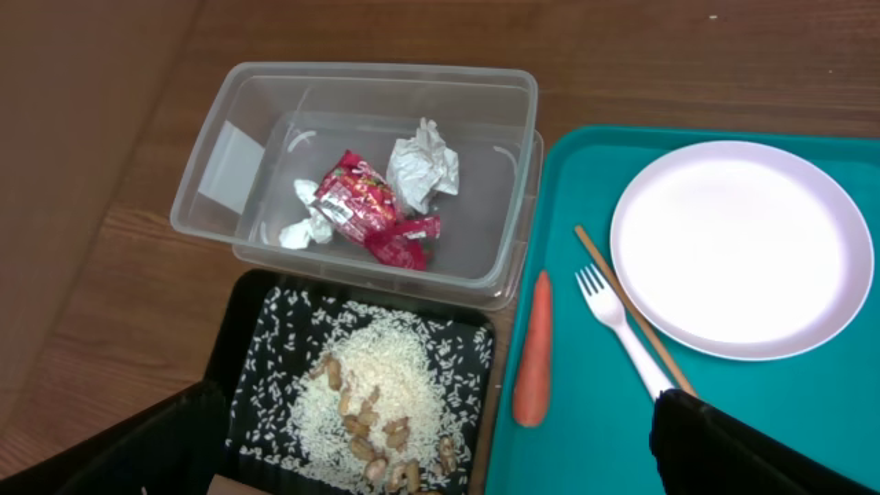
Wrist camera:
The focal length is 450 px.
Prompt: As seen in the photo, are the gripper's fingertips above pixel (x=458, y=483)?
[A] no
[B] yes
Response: B

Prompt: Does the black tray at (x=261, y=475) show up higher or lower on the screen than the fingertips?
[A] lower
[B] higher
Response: A

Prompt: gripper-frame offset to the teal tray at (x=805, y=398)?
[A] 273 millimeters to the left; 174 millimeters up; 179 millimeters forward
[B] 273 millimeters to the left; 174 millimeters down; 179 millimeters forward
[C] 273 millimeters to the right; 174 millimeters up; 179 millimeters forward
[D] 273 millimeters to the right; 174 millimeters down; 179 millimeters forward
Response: D

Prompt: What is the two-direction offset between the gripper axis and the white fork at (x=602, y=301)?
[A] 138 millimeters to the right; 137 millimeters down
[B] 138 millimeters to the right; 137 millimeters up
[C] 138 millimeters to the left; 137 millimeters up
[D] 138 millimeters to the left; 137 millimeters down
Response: A

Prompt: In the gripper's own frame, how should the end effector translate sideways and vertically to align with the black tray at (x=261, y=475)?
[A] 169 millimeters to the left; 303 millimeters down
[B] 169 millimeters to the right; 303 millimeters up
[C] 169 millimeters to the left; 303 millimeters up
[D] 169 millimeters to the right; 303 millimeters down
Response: A

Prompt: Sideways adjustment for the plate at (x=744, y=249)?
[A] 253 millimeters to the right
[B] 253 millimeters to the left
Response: A

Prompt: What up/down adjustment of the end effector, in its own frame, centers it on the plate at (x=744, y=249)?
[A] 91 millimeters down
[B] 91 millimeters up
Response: A

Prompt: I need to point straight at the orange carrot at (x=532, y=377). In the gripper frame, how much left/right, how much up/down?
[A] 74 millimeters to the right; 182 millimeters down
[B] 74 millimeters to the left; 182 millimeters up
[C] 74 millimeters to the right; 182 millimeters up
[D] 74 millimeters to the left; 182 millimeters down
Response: A

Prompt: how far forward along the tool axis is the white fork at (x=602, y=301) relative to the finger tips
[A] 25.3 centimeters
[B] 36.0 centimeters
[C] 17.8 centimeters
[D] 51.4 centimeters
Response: A

